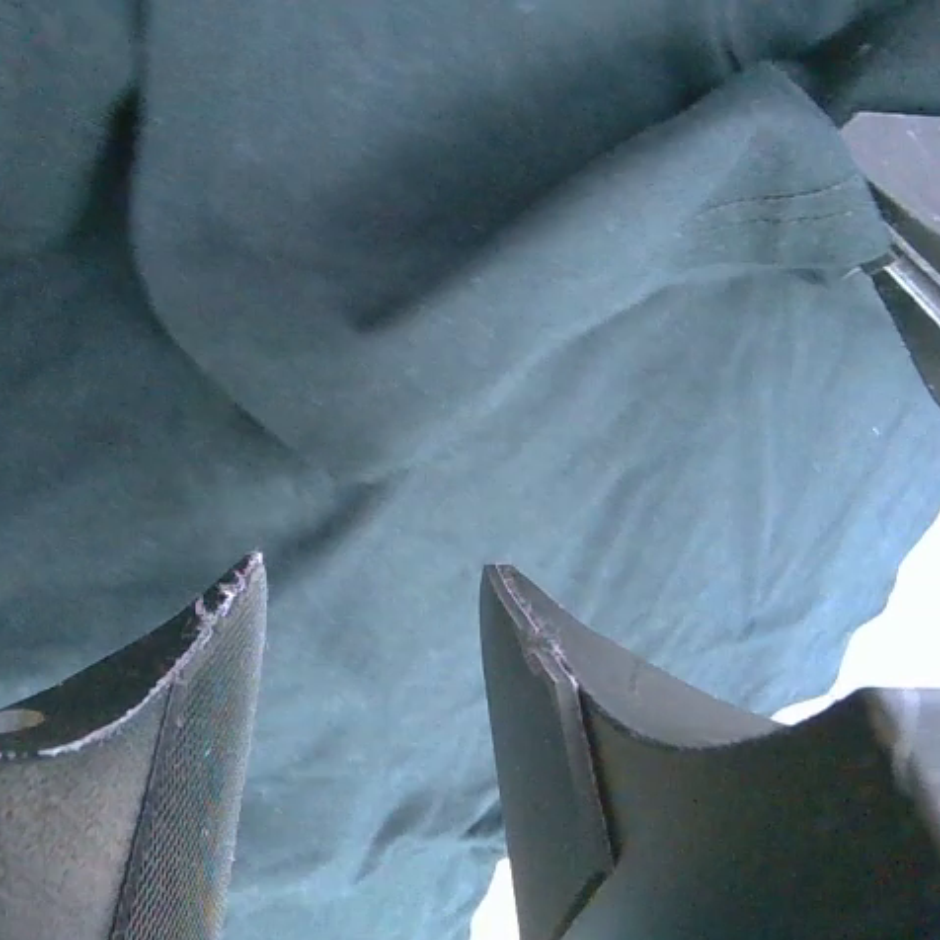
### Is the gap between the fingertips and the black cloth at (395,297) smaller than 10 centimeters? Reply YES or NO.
YES

